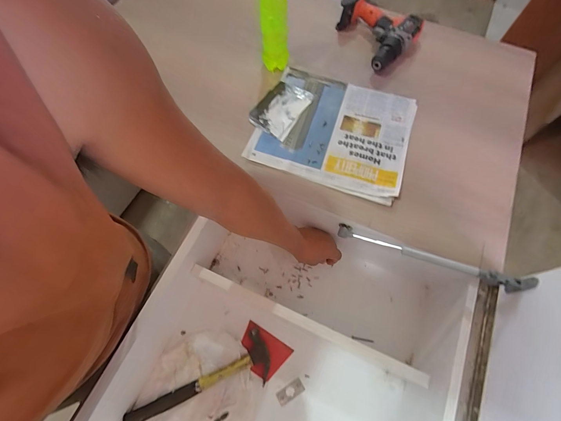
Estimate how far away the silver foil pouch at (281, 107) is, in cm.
65.0
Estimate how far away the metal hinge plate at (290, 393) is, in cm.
59.2
